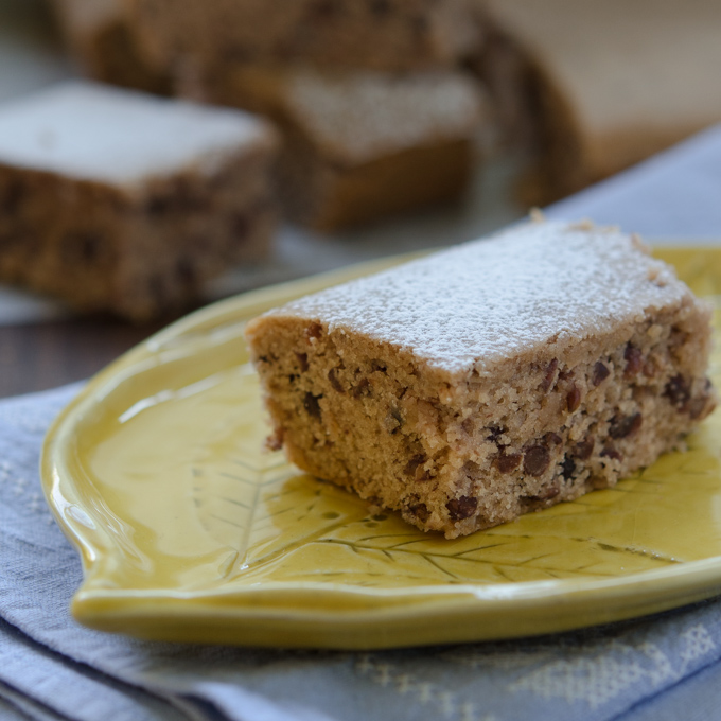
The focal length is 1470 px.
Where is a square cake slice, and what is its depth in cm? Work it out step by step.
Pixel: (488, 374)
Edges: (268, 406), (707, 343)
Apparent size = √((707 - 268)² + (406 - 343)²) = 443 px
Physical size ≈ 6.8 cm
Distance = focal length · physical size / apparent size = 1470 · 6.8 / 443 = 22.6 cm
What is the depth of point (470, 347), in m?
0.211
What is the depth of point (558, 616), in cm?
19.4
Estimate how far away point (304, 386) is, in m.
0.235
